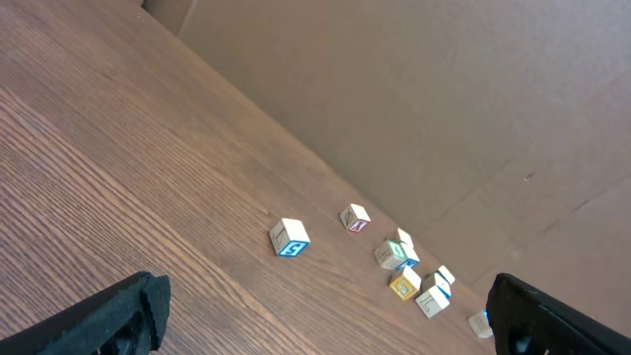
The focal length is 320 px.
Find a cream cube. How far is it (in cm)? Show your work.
Position in the image: (288, 235)
Endpoints: (281, 219), (296, 255)
Size in the image = sqrt((296 - 281)**2 + (255 - 219)**2) = 39 px
Physical size ~ 4.5 cm
Depth = focal length * physical size / size in the image = 320 * 4.5 / 39 = 36.9 cm
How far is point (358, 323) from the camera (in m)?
0.358
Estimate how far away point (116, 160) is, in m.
0.312
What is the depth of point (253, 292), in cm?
30.0
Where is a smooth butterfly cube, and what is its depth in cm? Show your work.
Position in the image: (406, 280)
Endpoints: (396, 273), (415, 292)
Size in the image = sqrt((415 - 396)**2 + (292 - 273)**2) = 27 px
Physical size ~ 3.6 cm
Depth = focal length * physical size / size in the image = 320 * 3.6 / 27 = 42.7 cm
